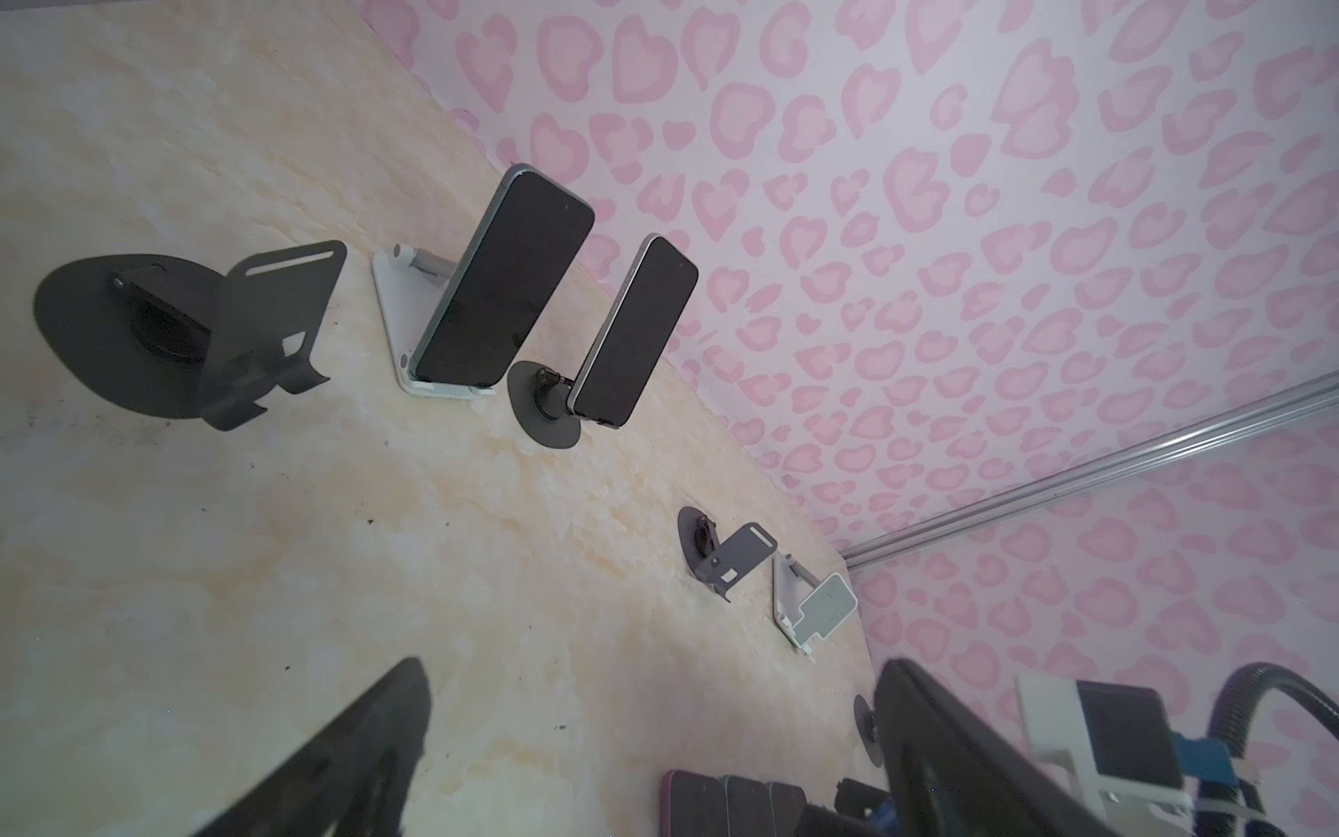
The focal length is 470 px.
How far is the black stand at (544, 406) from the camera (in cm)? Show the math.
True span ≈ 7.9 cm
Opposite edges: (536, 363), (552, 448)
Apparent span = √((552 − 536)² + (448 − 363)²) = 86 px
Depth = focal length × true span ÷ apparent span = 470 × 7.9 ÷ 86 = 43.2 cm
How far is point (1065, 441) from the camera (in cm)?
79.2
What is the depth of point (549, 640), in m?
0.325
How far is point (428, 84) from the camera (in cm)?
52.1
